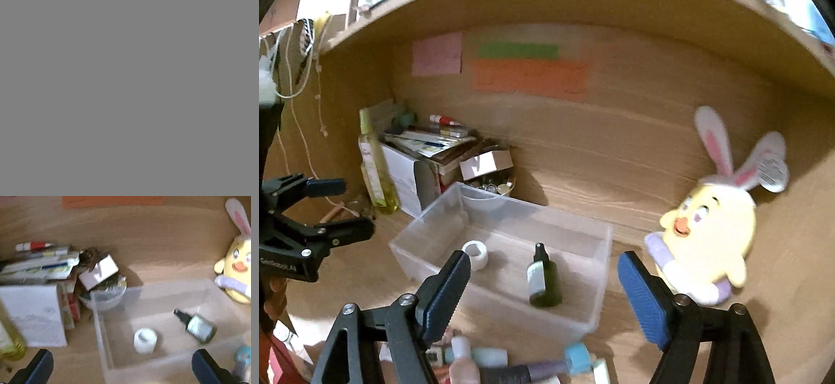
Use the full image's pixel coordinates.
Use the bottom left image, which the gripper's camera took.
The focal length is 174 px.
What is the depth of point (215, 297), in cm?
33.2
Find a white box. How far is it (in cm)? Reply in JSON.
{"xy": [97, 270], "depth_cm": 32.2}
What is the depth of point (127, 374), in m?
0.199
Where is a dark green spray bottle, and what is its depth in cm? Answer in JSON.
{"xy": [199, 326], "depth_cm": 29.3}
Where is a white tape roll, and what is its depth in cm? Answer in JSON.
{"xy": [144, 341], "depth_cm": 28.7}
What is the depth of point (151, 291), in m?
0.330
